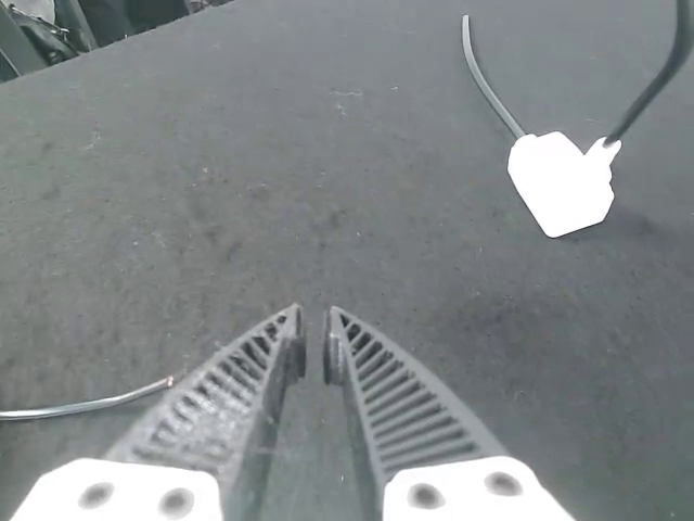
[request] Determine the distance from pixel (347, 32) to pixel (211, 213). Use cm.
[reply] 17.2
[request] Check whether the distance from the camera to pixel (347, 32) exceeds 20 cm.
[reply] Yes.
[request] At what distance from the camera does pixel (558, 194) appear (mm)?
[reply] 233
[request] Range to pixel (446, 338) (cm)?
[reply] 21.7
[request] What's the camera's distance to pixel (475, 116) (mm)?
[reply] 288
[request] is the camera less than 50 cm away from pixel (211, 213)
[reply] Yes.
